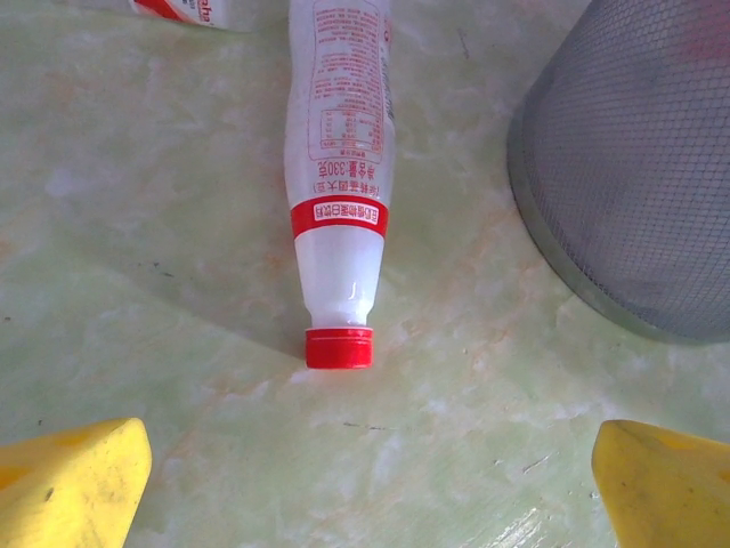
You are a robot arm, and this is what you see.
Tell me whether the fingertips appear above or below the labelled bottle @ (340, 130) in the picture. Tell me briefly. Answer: The fingertips appear below the labelled bottle @ (340, 130) in the picture.
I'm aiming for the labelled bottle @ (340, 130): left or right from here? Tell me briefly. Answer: The labelled bottle @ (340, 130)? left.
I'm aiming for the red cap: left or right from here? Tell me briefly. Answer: The red cap? left.
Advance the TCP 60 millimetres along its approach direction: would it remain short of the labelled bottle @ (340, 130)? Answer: Yes
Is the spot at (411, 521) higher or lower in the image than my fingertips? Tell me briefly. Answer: The spot at (411, 521) is lower in the image.
